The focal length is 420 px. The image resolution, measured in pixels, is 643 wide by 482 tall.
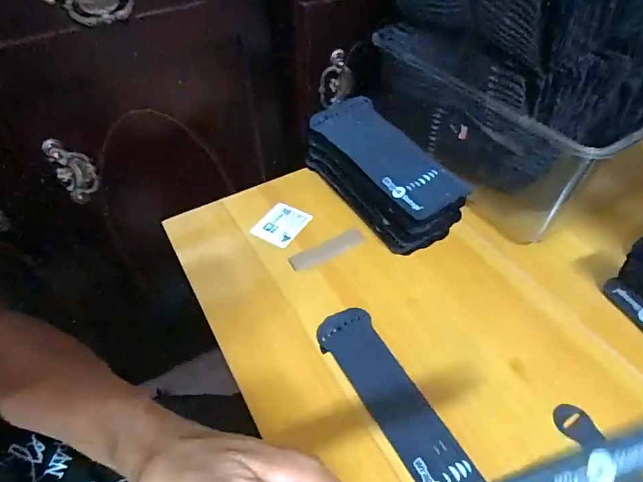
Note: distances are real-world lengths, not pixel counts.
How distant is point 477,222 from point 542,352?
0.17m

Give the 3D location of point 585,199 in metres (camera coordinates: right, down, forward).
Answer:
(0.320, -0.051, 0.499)

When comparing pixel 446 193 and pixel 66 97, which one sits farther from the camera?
pixel 66 97

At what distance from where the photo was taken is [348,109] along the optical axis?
1.742 ft

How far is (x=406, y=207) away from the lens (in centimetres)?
42.0

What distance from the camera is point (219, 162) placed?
23.23 inches

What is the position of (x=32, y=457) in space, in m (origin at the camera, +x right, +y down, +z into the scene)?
(-0.214, 0.160, 0.306)

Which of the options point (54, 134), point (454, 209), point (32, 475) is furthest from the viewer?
point (54, 134)

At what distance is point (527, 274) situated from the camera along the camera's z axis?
1.429 ft

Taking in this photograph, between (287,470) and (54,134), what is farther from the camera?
(54,134)

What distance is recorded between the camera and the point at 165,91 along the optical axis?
506 mm

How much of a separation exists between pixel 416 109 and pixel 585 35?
0.20m

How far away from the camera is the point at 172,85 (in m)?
0.51

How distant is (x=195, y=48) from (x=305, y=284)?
298 millimetres

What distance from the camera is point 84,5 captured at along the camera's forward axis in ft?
1.32

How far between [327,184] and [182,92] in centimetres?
21.1

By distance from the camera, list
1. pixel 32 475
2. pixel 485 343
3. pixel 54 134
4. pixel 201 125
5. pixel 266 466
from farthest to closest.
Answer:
pixel 201 125 > pixel 54 134 > pixel 485 343 > pixel 32 475 > pixel 266 466

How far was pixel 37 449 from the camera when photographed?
310 millimetres

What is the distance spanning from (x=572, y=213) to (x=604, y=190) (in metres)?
0.06

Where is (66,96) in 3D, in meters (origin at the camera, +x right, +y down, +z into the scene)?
(-0.274, -0.155, 0.453)

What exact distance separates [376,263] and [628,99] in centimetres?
30.6

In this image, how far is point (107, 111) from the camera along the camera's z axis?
485 mm

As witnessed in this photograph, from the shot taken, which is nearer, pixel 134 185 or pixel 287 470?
pixel 287 470
